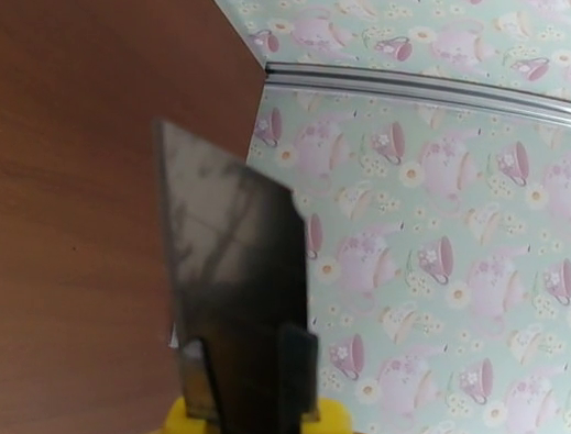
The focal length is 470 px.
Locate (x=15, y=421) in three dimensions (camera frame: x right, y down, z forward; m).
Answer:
(-0.224, 0.173, 0.309)

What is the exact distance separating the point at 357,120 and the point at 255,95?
16.6 cm

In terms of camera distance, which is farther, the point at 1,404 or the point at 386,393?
the point at 386,393

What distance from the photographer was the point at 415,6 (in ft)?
1.653

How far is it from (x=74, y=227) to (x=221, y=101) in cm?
27.9

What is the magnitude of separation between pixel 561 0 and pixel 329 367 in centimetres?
58.1

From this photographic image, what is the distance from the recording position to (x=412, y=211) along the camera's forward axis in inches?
26.39

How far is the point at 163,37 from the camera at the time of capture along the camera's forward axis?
0.430 metres

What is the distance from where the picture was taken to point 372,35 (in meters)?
0.595

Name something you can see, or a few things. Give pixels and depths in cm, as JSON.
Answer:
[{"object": "utility knife", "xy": [229, 242], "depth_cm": 6.3}]

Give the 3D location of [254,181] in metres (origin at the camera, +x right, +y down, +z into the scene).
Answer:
(-0.004, -0.005, 0.062)

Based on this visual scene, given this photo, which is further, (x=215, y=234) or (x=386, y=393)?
(x=386, y=393)

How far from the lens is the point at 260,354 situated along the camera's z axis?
65 millimetres

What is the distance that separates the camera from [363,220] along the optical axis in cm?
68.7

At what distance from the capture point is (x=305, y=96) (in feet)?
2.457

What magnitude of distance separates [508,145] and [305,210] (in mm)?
337

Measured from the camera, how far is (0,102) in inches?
10.44

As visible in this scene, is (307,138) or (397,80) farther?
(307,138)
